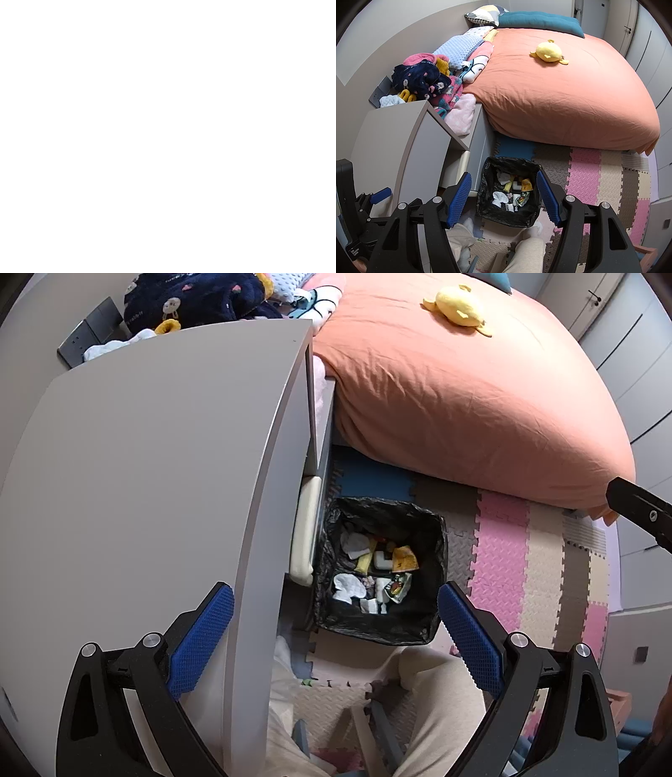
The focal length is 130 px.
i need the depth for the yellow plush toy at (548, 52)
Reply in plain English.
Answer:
The camera is 0.653 m from the yellow plush toy at (548, 52).
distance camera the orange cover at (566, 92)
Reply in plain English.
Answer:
That's 0.607 m.
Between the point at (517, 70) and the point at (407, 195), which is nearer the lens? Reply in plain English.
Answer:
the point at (407, 195)
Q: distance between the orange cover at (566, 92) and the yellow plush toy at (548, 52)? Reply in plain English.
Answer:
Around 0.318 m.
